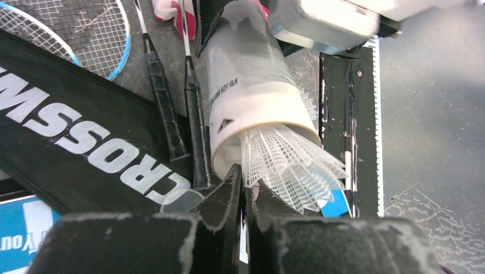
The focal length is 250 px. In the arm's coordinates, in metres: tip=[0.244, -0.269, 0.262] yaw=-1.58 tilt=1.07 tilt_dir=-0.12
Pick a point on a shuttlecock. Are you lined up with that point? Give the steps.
Shuttlecock: pixel (285, 161)
Where the gripper would land if lowered vertically: (216, 176)
Offset right in the picture ≈ 0.017 m
Offset up in the picture ≈ 0.002 m
Picture right, in the arm's axes = (cos(yaw), sin(yaw)) = (cos(-1.58), sin(-1.58)) = (-0.009, -1.000)
Picture up, in the arm's axes = (-sin(yaw), cos(yaw)) = (1.000, -0.009)
Move = offset right × picture right + offset up × picture up = 0.017 × (-0.009, -1.000) + 0.002 × (1.000, -0.009) = (0.002, -0.017) m
Goal = tip + move = (0.244, -0.269) + (0.002, -0.017) = (0.246, -0.286) m
Length of the move = √(0.002² + (-0.017)²) = 0.017 m
Lined up (within 0.02 m)? 0.017 < 0.02, so yes
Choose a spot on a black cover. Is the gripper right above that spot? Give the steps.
Black cover: pixel (78, 188)
Where the gripper would land if lowered vertically: (216, 176)
Offset right in the picture ≈ -0.178 m
Offset up in the picture ≈ -0.016 m
Picture right, in the arm's axes = (cos(yaw), sin(yaw)) = (cos(-1.58), sin(-1.58)) = (-0.009, -1.000)
Picture up, in the arm's axes = (-sin(yaw), cos(yaw)) = (1.000, -0.009)
Move = offset right × picture right + offset up × picture up = -0.178 × (-0.009, -1.000) + (-0.016) × (1.000, -0.009) = (-0.014, 0.178) m
Goal = tip + move = (0.244, -0.269) + (-0.014, 0.178) = (0.230, -0.091) m
Length of the move = √((-0.014)² + 0.178²) = 0.179 m
Lined up (within 0.02 m)? 0.179 ≥ 0.02, so no
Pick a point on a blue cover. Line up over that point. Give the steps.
Blue cover: pixel (27, 216)
Where the gripper would land if lowered vertically: (216, 176)
Offset right in the picture ≈ -0.234 m
Offset up in the picture ≈ -0.049 m
Picture right, in the arm's axes = (cos(yaw), sin(yaw)) = (cos(-1.58), sin(-1.58)) = (-0.009, -1.000)
Picture up, in the arm's axes = (-sin(yaw), cos(yaw)) = (1.000, -0.009)
Move = offset right × picture right + offset up × picture up = -0.234 × (-0.009, -1.000) + (-0.049) × (1.000, -0.009) = (-0.047, 0.234) m
Goal = tip + move = (0.244, -0.269) + (-0.047, 0.234) = (0.197, -0.035) m
Length of the move = √((-0.047)² + 0.234²) = 0.239 m
Lined up before the move (within 0.02 m)? 0.239 ≥ 0.02, so no
